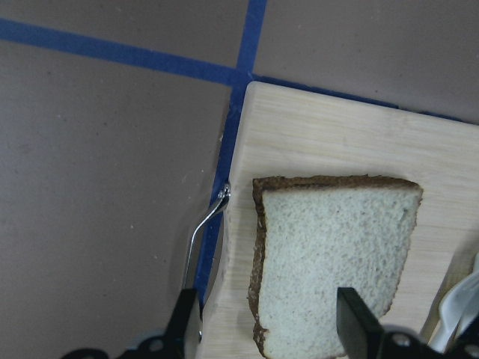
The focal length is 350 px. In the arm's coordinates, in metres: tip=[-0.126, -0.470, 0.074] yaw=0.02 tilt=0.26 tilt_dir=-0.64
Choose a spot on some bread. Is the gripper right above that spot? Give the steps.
Bread: at (331, 232)
Spot straight below the gripper: (238, 243)
Offset right in the picture ~ 0.056 m
Offset up in the picture ~ 0.008 m
Picture right, in the arm's axes = (cos(yaw), sin(yaw)) = (cos(0.02), sin(0.02)) = (1.000, 0.020)
Picture up, in the arm's axes = (-sin(yaw), cos(yaw)) = (-0.020, 1.000)
Move = offset right * picture right + offset up * picture up = 0.056 * (1.000, 0.020) + 0.008 * (-0.020, 1.000) = (0.056, 0.009) m
Goal = tip + move = (-0.126, -0.470) + (0.056, 0.009) = (-0.070, -0.461) m
Length of the move = sqrt(0.056**2 + 0.009**2) = 0.057 m
Lined up (within 0.02 m)? 0.057 >= 0.02, so no
